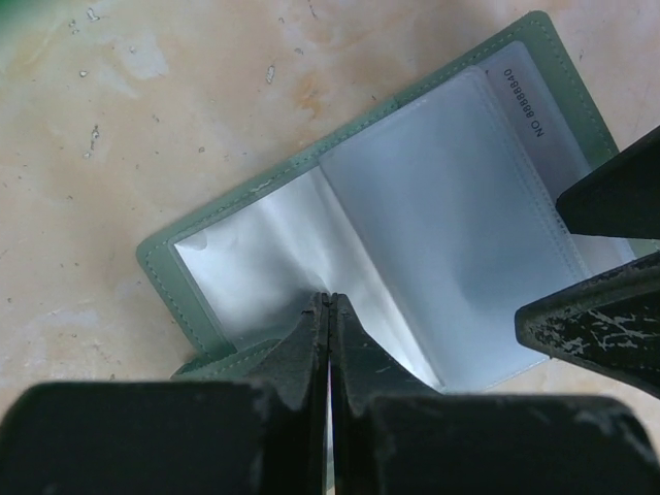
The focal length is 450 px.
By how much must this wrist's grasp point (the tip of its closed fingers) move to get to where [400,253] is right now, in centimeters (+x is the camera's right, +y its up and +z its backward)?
(2.5, 1.7, -1.0)

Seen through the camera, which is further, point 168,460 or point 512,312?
point 512,312

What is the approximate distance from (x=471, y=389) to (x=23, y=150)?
17.3 centimetres

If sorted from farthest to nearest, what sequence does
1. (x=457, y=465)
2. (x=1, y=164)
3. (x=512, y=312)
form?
1. (x=512, y=312)
2. (x=1, y=164)
3. (x=457, y=465)

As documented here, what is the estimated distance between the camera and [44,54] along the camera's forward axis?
0.457ft

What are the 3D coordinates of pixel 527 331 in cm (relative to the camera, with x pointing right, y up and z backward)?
(5.0, -2.1, -11.2)

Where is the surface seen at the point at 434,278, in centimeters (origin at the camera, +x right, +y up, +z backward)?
(3.8, -1.1, -16.1)

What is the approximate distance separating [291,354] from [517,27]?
0.151m

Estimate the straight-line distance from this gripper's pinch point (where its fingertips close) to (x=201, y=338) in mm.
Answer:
45

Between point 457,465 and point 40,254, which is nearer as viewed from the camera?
point 457,465

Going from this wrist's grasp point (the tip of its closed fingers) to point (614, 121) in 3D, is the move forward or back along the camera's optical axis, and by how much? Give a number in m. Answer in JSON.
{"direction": "forward", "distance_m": 0.027}

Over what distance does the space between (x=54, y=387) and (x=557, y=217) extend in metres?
0.167

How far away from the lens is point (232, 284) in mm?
151

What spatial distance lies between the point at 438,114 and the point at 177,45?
0.303ft

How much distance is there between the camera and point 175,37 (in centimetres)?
14.6

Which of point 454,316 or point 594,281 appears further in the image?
point 454,316

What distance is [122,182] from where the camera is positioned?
0.144m

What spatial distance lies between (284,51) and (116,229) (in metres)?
0.082

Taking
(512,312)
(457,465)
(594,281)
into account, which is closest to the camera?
(457,465)

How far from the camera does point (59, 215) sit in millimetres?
141

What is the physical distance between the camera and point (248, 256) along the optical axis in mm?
152

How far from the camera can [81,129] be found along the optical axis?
5.57 inches

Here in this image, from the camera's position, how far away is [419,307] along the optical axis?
16.1 centimetres

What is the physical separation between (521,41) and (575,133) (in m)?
0.041

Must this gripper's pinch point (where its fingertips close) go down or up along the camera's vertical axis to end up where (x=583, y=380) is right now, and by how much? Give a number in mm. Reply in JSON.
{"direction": "down", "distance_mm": 33}

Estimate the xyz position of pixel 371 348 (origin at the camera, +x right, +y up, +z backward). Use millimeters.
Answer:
(9, -22, -97)

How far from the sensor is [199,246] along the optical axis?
0.488ft
